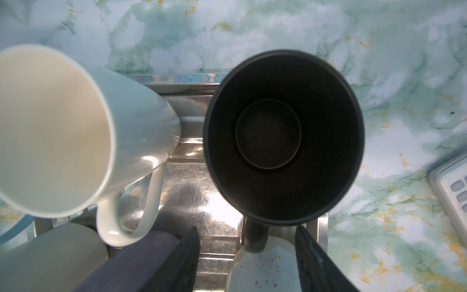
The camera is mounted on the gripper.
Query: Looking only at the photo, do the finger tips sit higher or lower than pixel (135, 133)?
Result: lower
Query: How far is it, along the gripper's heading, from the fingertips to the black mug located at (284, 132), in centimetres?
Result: roughly 9.6 centimetres
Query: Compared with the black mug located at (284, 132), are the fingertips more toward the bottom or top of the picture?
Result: bottom
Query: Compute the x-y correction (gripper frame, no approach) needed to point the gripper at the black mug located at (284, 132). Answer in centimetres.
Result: right 4.3 centimetres; up 2.0 centimetres
